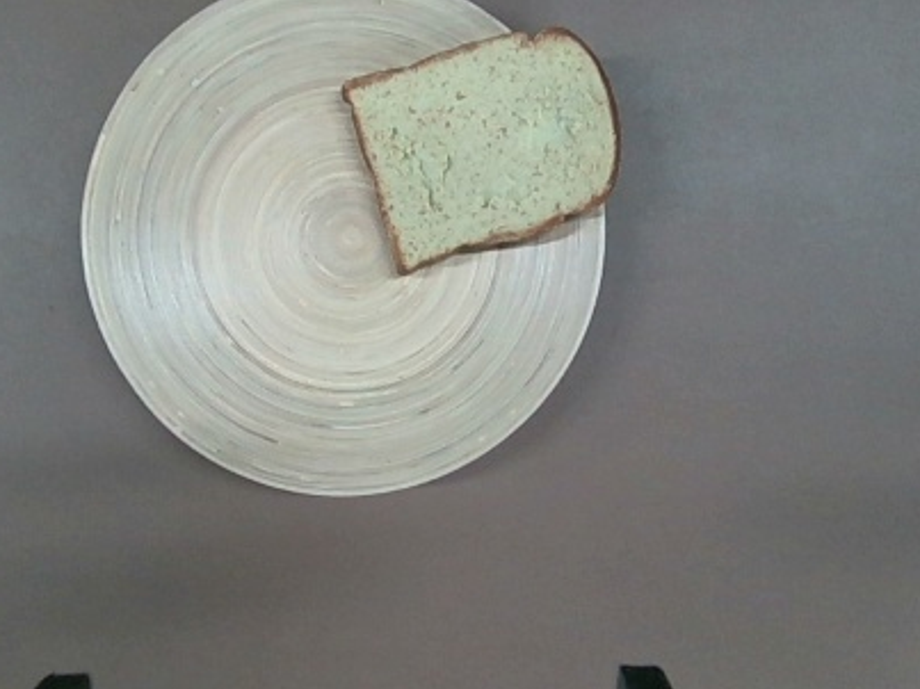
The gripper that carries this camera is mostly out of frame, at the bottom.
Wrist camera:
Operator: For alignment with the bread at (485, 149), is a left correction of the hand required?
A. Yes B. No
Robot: B
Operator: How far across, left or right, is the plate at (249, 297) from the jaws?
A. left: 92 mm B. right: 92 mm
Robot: A
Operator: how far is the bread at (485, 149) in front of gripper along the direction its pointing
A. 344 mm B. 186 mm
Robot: A
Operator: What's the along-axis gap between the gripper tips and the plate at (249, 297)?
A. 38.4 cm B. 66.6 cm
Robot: A
